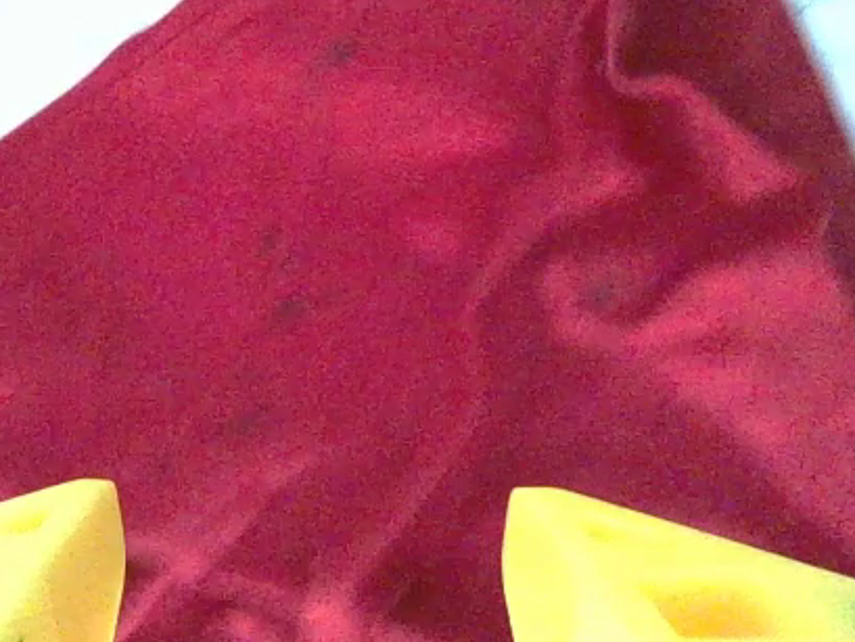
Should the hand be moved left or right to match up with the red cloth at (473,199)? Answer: Right
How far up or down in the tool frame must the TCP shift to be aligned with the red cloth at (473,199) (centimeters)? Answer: Down by 2.7 centimeters
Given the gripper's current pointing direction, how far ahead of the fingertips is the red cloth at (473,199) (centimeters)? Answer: 15.1 centimeters
